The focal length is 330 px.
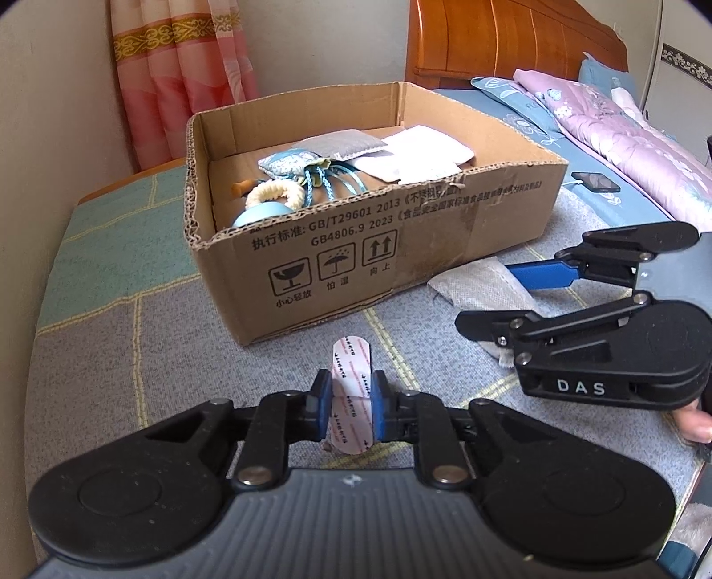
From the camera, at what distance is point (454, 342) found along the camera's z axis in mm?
187

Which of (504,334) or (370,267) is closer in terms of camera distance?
(504,334)

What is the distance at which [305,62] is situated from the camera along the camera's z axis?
3.084ft

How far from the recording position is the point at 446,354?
0.18m

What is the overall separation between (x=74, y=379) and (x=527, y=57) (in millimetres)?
1652

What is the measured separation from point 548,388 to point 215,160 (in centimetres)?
35.4

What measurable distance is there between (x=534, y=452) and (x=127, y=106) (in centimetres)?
82.8

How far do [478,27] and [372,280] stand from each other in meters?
1.29

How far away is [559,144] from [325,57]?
835 millimetres

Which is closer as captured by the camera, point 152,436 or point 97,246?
point 152,436

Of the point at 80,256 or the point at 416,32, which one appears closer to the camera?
the point at 80,256

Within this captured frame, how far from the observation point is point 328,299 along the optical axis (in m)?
0.18

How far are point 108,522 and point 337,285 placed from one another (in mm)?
152

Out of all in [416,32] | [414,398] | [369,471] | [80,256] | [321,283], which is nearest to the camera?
[369,471]

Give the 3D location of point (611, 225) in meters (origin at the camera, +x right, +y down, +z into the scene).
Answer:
(0.539, -0.154, 0.520)

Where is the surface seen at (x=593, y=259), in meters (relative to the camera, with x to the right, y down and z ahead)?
(0.144, -0.024, 0.159)

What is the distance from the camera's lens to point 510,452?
6.3 cm

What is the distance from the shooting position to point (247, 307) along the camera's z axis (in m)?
0.16

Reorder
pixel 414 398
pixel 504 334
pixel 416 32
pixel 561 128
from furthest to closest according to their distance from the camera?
pixel 416 32, pixel 561 128, pixel 504 334, pixel 414 398

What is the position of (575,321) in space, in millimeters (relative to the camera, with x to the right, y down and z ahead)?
(90, 9, 112)

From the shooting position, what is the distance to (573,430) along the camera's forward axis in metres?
0.14

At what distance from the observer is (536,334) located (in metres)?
0.12

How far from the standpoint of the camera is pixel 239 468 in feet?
0.20
